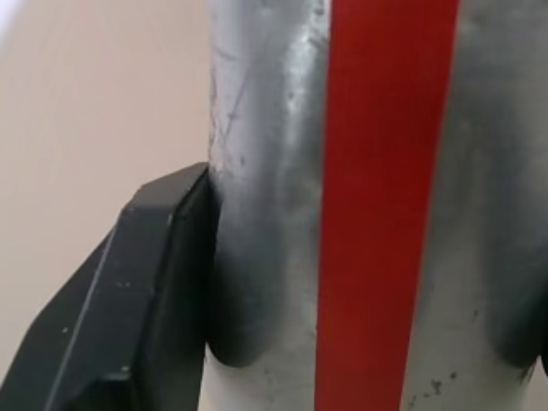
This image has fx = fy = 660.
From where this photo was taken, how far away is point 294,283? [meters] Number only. 0.072
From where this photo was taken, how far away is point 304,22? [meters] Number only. 0.059
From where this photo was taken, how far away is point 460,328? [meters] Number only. 0.073
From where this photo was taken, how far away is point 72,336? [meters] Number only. 0.064
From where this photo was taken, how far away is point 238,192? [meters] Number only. 0.072
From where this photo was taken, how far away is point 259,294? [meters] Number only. 0.076
